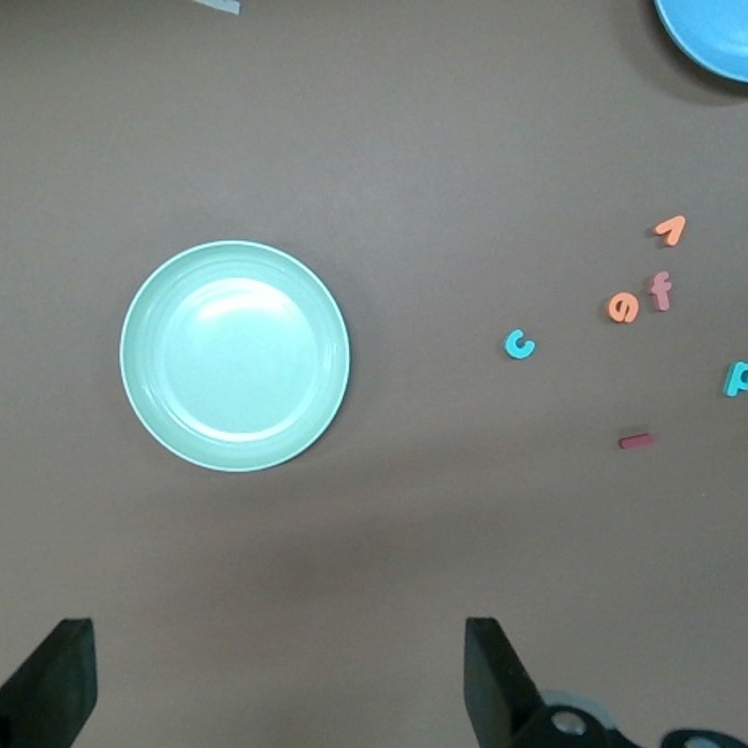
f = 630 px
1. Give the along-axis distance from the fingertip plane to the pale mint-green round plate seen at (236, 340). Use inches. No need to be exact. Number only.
16
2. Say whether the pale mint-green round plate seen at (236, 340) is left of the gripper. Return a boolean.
True
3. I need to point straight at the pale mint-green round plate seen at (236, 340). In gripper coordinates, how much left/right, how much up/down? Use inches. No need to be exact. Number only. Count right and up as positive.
[-3, 3]
